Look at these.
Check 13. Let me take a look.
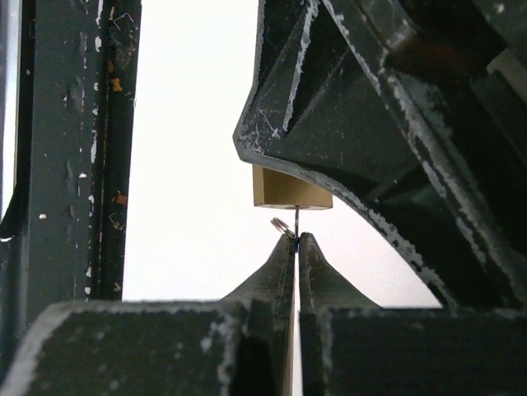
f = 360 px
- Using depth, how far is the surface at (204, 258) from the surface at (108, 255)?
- My estimate is 70 millimetres.
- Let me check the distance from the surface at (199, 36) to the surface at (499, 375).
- About 294 millimetres.
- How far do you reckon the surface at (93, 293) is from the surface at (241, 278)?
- Just about 109 millimetres.
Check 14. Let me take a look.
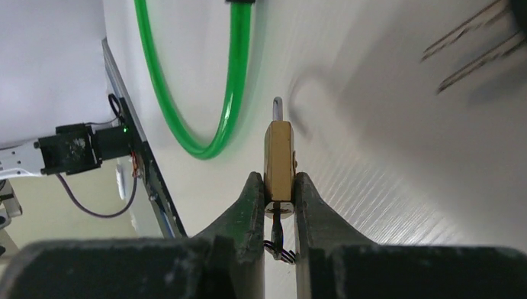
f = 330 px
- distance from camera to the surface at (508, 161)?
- It's 92 millimetres away.
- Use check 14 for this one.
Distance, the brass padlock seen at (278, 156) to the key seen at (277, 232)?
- They're about 29 millimetres apart.
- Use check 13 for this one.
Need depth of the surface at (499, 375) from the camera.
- It's about 28 millimetres away.
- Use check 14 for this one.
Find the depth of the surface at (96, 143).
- Estimated at 622 millimetres.
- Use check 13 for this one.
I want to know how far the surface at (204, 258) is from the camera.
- The depth is 287 millimetres.
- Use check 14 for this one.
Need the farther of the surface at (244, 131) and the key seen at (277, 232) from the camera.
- Looks like the surface at (244, 131).
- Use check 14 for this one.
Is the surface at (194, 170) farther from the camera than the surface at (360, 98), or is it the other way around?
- The surface at (194, 170) is farther.
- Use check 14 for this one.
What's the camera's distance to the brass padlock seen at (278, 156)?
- The brass padlock seen at (278, 156) sits about 119 millimetres away.
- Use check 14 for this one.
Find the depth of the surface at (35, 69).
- Maybe 795 millimetres.
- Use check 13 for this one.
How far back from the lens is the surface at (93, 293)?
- The surface at (93, 293) sits about 274 millimetres away.
